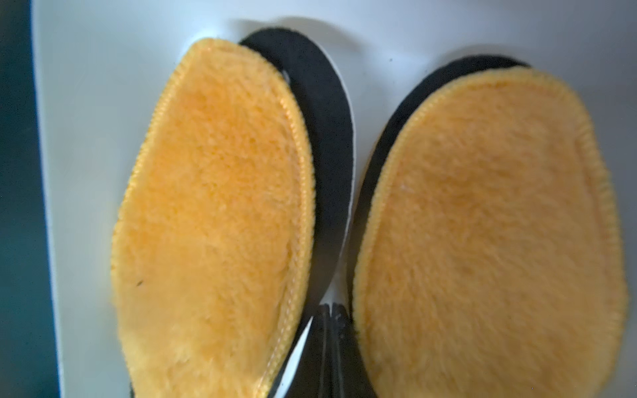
If I'm looking through this camera, how far away is the spot at x=384, y=382? Give it in meters. No need to be exact. Reply in plain English.
The z-distance from the camera to the spot at x=384, y=382 is 0.08 metres.
Please determine how far apart the spot at x=135, y=359 and the spot at x=384, y=382 are. Give it in meters. No need to be exact. Reply in plain English.
The spot at x=135, y=359 and the spot at x=384, y=382 sit about 0.11 metres from each other.
Which is farther away in this picture, the spot at x=105, y=222 or the spot at x=188, y=205? Reply in plain English.
Depth comparison of the spot at x=105, y=222 and the spot at x=188, y=205: the farther is the spot at x=105, y=222.
How far away does the spot at x=240, y=245 sit from the point where this was shot? Give it in meters. No need to be exact. Reply in plain English.
The distance from the camera to the spot at x=240, y=245 is 0.09 metres.
Camera-to-spot at x=135, y=359 range? Give it in meters. No need to be exact. Reply in plain English.
Along the camera's viewing axis, the spot at x=135, y=359 is 0.10 metres out.
distance from camera to the spot at x=236, y=261? Give it in meters. No need to be exact. Reply in plain English.
From where the picture was taken, the spot at x=236, y=261 is about 0.09 metres away.
Between the spot at x=188, y=205 and the spot at x=240, y=245, how far is it? Give it in meters. No need to be exact. Reply in plain English.
In the real scene, the spot at x=240, y=245 and the spot at x=188, y=205 are separated by 0.03 metres, point to point.
Is the spot at x=269, y=287 nearer than 0.04 metres to the camera or not? True or false?
false
